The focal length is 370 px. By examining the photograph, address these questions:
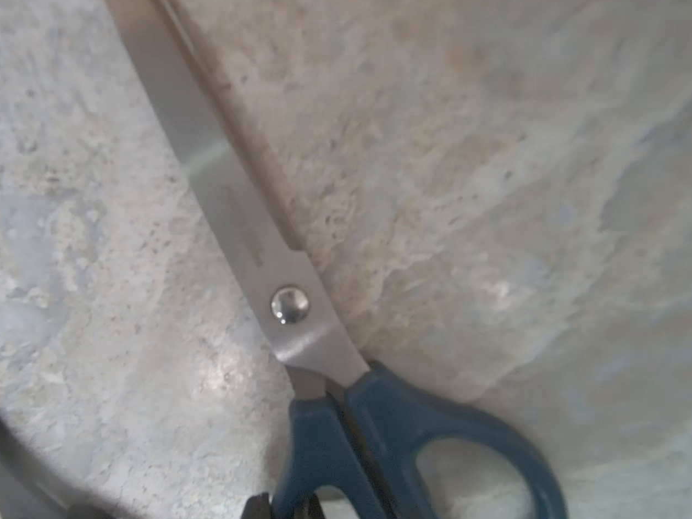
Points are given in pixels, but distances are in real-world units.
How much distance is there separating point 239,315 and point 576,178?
6.8 centimetres

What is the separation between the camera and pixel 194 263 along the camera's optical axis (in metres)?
0.076

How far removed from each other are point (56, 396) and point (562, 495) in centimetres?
13.1

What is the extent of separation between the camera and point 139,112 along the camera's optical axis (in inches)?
2.66

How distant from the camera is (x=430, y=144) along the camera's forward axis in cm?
7.0

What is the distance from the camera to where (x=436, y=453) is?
0.090 metres

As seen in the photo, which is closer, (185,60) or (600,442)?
(185,60)

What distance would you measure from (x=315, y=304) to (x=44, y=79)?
6.7 centimetres

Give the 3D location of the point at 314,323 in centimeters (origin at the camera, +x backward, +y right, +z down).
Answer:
(-7.6, -0.7, 1.2)

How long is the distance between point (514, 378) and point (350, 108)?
6.2 centimetres

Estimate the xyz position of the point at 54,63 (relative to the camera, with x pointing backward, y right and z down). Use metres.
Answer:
(-0.065, -0.056, -0.035)

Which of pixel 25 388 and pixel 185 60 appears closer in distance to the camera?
pixel 185 60

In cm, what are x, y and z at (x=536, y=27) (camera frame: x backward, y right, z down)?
(-6.5, 2.8, -3.3)

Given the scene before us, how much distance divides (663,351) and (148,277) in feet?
0.348

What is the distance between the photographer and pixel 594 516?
0.312ft

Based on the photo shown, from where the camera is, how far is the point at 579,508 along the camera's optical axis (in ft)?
0.311

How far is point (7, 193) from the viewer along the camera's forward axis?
0.072 m

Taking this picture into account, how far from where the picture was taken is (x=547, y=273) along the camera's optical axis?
0.253 ft

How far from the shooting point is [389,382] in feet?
0.262
